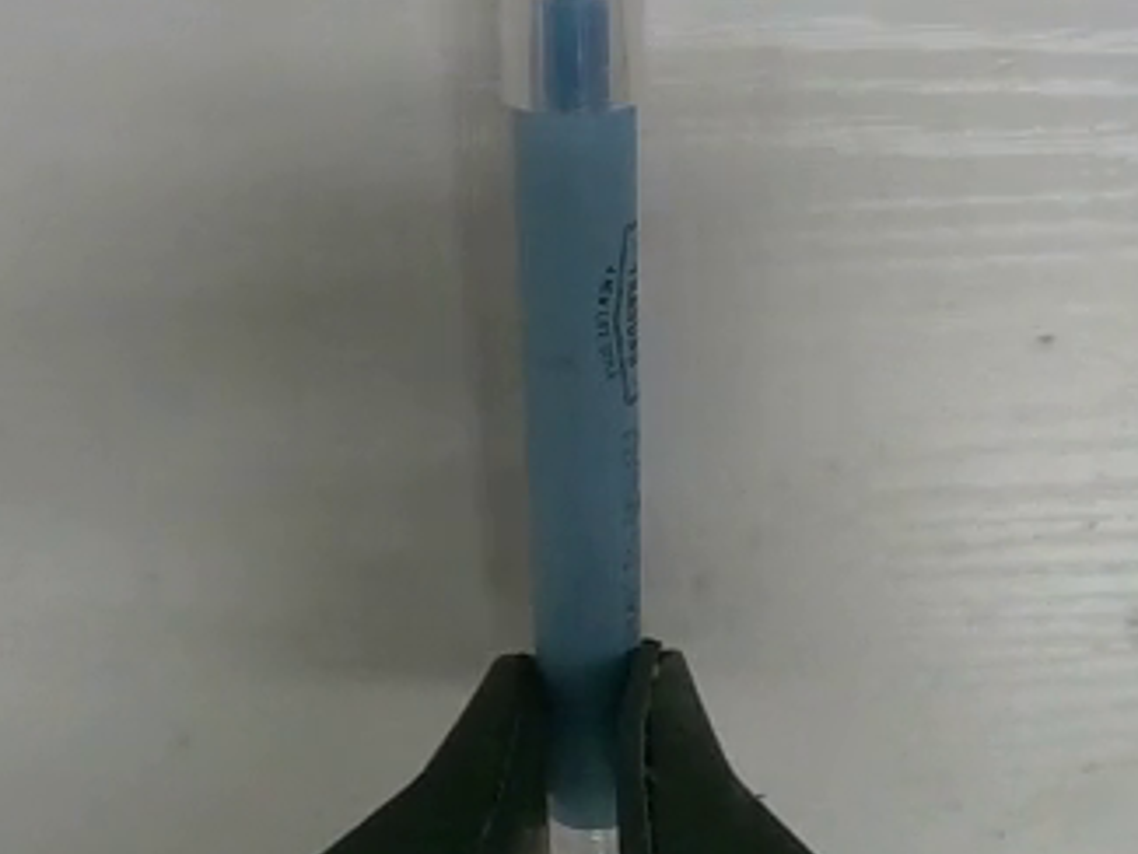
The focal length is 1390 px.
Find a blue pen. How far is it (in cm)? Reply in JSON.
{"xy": [565, 54], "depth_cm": 13.1}
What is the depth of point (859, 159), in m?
0.139
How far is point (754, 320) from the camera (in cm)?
14.6
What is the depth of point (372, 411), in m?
0.150
